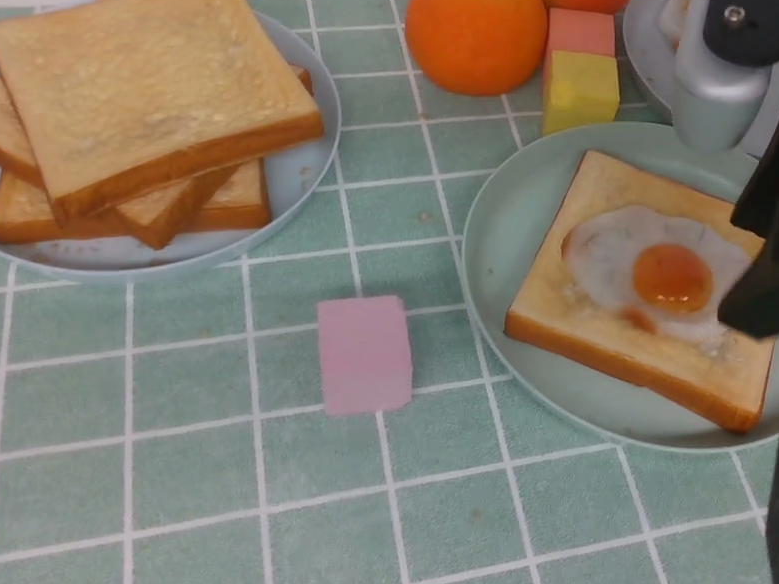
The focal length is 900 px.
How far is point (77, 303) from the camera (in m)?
0.401
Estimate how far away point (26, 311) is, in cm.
39.6
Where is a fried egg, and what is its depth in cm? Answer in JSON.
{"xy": [656, 267], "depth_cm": 41.7}
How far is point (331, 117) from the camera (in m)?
0.464
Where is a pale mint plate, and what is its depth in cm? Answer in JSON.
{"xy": [625, 412], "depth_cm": 39.6}
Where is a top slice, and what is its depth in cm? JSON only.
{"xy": [158, 94], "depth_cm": 39.0}
